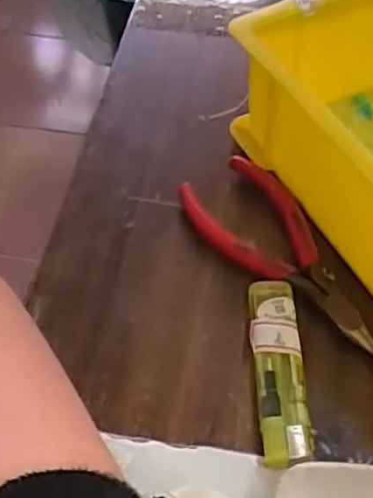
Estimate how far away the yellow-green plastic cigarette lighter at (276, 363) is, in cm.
27.6
